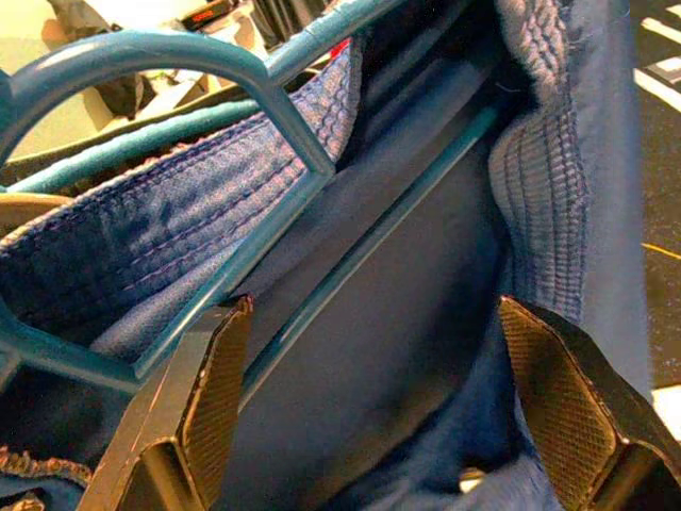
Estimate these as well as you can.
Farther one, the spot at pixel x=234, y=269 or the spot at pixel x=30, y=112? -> The spot at pixel x=234, y=269
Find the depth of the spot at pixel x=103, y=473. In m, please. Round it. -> Around 0.07 metres
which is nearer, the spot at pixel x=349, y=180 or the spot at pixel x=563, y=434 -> The spot at pixel x=563, y=434
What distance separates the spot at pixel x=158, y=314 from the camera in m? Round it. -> Around 0.11 metres
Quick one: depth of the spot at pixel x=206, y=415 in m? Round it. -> Around 0.08 metres
